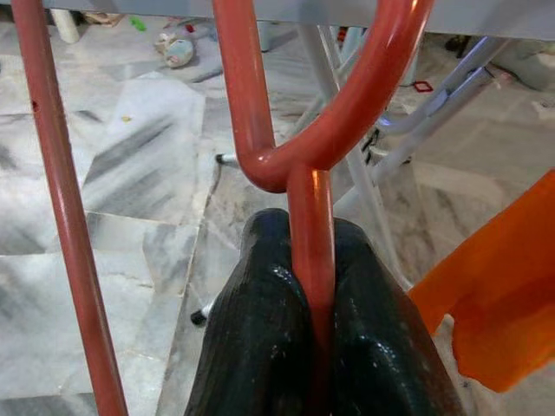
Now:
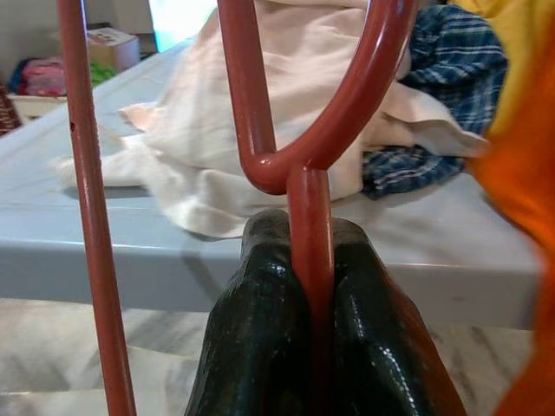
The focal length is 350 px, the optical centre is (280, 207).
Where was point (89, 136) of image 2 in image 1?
moved
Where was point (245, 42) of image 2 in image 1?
moved
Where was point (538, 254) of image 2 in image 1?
out of view
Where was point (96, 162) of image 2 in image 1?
moved
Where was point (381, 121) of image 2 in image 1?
out of view
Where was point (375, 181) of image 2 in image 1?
out of view
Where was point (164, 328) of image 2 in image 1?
[135, 196]
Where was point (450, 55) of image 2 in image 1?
out of view
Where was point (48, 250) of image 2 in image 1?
out of view
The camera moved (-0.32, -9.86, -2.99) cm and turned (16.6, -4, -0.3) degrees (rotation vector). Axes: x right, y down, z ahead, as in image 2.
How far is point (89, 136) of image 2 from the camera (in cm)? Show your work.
Match in image 1: it moved, so can't triangulate
Depth by eye ≈ 12.7 cm
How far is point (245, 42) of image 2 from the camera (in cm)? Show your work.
Match in image 1: it moved, so can't triangulate
Depth by eye ≈ 8.0 cm
